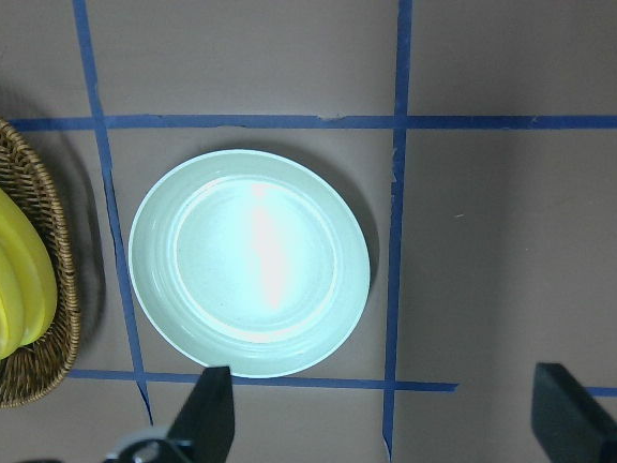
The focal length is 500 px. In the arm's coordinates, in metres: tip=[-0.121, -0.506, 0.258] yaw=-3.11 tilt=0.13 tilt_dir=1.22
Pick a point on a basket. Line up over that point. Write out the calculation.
Basket: at (33, 370)
Spot straight below the gripper: (382, 200)
Gap right in the image ≈ -0.317 m
Gap up in the image ≈ -0.151 m
Image right, in the arm's axes = (cos(yaw), sin(yaw)) = (cos(-3.11), sin(-3.11)) = (-1.000, -0.032)
Image up, in the arm's axes = (-sin(yaw), cos(yaw)) = (0.032, -1.000)
Move = gap right × image right + gap up × image up = -0.317 × (-1.000, -0.032) + (-0.151) × (0.032, -1.000) = (0.312, 0.161) m
Goal = tip + move = (-0.121, -0.506) + (0.312, 0.161) = (0.191, -0.345) m
Length of the move = √(0.312² + 0.161²) = 0.351 m
Already lined up (within 0.02 m)? 0.351 ≥ 0.02, so no
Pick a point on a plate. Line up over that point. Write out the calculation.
Plate: at (250, 273)
Spot straight below the gripper: (382, 200)
Gap right in the image ≈ -0.112 m
Gap up in the image ≈ -0.061 m
Image right, in the arm's axes = (cos(yaw), sin(yaw)) = (cos(-3.11), sin(-3.11)) = (-1.000, -0.032)
Image up, in the arm's axes = (-sin(yaw), cos(yaw)) = (0.032, -1.000)
Move = gap right × image right + gap up × image up = -0.112 × (-1.000, -0.032) + (-0.061) × (0.032, -1.000) = (0.110, 0.065) m
Goal = tip + move = (-0.121, -0.506) + (0.110, 0.065) = (-0.011, -0.441) m
Length of the move = √(0.110² + 0.065²) = 0.128 m
Already lined up (within 0.02 m)? 0.128 ≥ 0.02, so no
